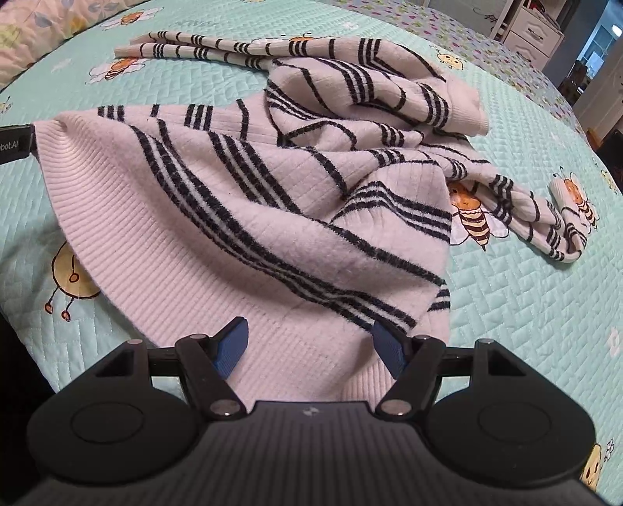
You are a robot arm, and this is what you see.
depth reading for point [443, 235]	0.185 m
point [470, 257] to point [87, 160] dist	0.330 m
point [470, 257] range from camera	0.251 m
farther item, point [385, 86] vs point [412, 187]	Point [385, 86]
